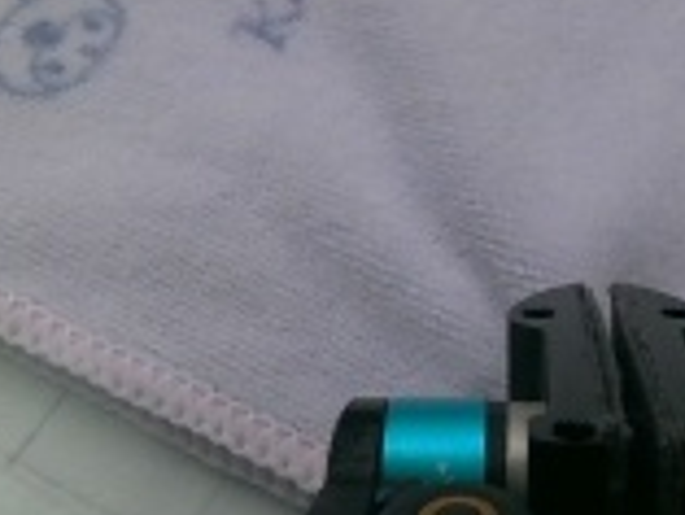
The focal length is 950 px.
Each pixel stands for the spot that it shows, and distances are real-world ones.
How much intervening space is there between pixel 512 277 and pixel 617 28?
1.91 inches

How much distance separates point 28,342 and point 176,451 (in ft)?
0.08

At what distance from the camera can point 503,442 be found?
0.08 meters

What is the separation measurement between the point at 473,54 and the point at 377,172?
26mm

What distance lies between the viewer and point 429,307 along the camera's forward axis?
4.90 inches

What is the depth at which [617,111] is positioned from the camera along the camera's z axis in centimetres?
13.8

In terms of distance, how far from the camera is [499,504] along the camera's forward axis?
0.07m

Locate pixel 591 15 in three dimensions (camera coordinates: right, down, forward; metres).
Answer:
(0.040, -0.038, 0.148)

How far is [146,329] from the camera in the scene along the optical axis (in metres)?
0.13

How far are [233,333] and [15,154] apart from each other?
4.5 cm

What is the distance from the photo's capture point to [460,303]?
124 mm

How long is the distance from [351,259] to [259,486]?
1.30 inches

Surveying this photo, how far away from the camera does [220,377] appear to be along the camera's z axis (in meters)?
0.12

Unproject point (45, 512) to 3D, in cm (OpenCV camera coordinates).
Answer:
(-3.4, 3.0, 11.7)

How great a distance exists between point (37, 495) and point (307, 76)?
7.0 centimetres

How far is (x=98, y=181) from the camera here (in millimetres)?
142

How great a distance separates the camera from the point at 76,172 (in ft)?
0.47

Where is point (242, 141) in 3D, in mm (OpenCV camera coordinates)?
(-14, -16, 143)
